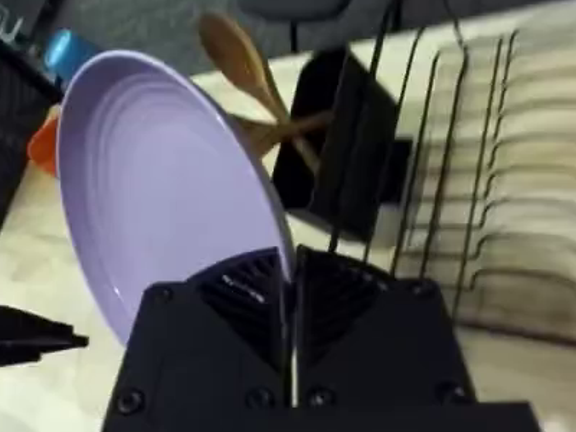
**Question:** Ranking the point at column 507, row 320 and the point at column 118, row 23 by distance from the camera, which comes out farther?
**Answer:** the point at column 118, row 23

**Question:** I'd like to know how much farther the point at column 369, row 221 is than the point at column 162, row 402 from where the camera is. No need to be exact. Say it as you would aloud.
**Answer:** three hundred sixty-six millimetres

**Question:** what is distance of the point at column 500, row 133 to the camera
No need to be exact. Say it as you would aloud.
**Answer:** four hundred ninety-two millimetres

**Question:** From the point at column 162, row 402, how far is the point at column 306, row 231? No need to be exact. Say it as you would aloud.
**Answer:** four hundred sixty-five millimetres

